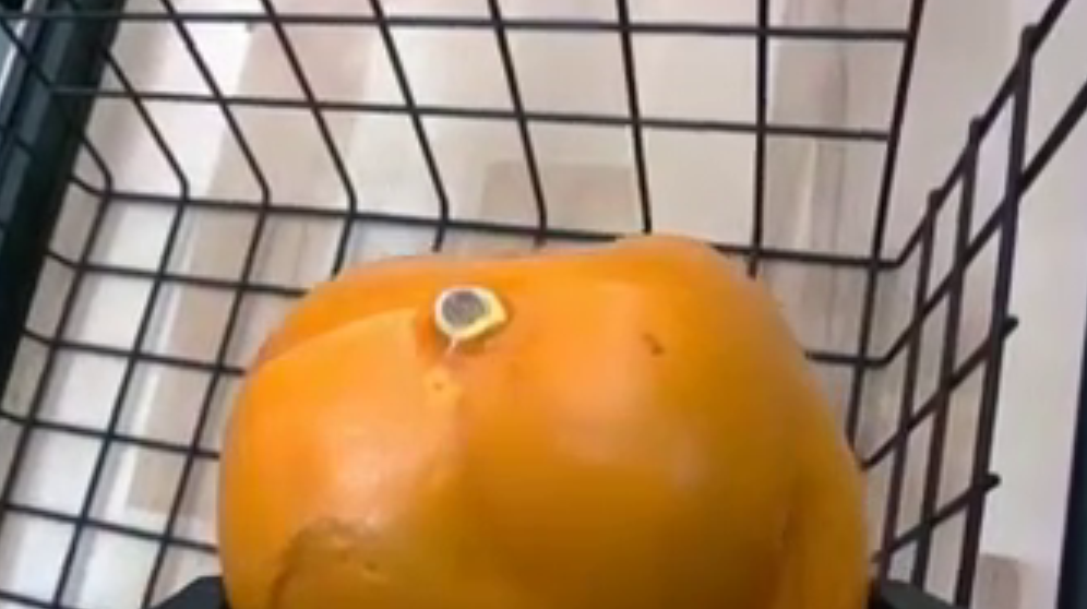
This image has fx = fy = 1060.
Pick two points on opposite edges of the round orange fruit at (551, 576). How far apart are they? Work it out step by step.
Physical size ≈ 5.7 cm
Opposite edges: (235, 606), (867, 547)
Apparent size = √((867 - 235)² + (606 - 547)²) = 635 px
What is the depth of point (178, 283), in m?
0.316
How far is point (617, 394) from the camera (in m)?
0.083
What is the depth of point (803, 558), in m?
0.090
